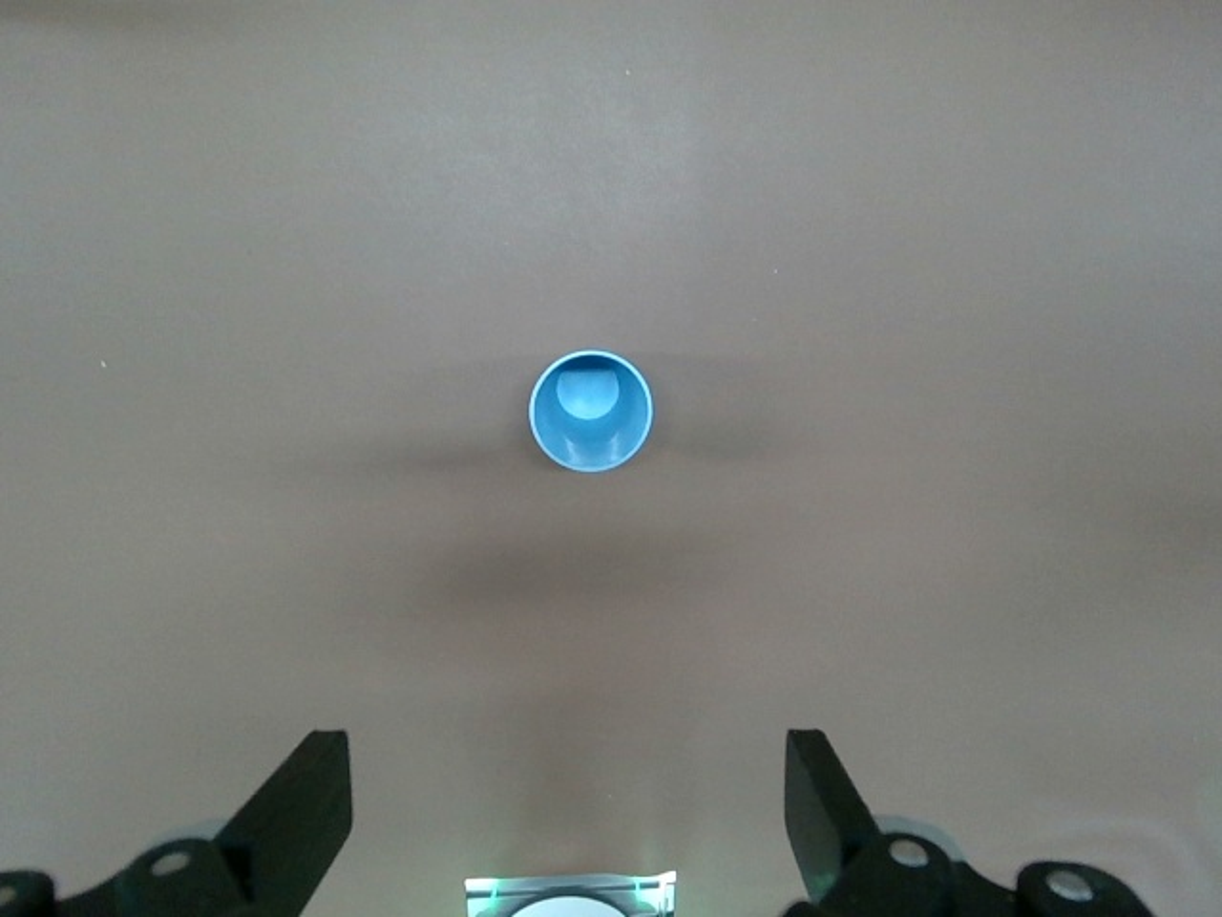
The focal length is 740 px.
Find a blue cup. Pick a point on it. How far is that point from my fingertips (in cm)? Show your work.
Where the fingertips would meet: pixel (570, 746), depth ~ 16.4 cm
Blue cup: pixel (592, 402), depth ~ 57.0 cm
Forward = object depth - fingertip depth = 57.0 - 16.4 = 40.6 cm
Right of the fingertips ~ -0.8 cm
Down from the fingertips ~ -11.2 cm
Total distance = sqrt(forward**2 + right**2 + down**2) = sqrt(40.6**2 + (-0.8)**2 + (-11.2)**2) = 42.1 cm
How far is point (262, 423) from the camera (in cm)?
56.4
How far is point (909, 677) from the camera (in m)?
0.668
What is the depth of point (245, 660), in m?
0.619
